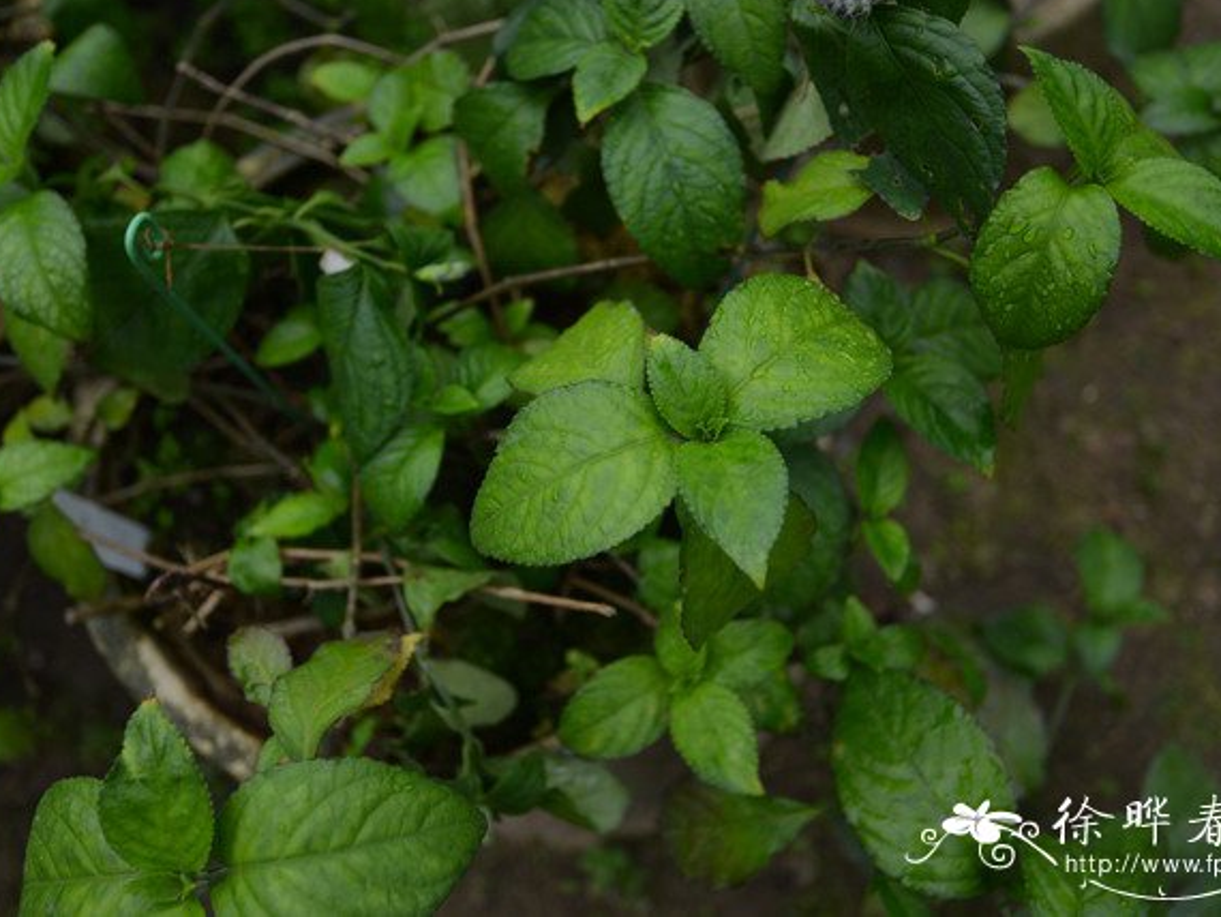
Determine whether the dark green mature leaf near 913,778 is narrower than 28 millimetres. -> nope
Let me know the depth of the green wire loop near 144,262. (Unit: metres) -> 0.608
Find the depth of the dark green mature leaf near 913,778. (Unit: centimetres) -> 60.5
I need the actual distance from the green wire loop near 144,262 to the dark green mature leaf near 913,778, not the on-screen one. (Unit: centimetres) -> 29.7
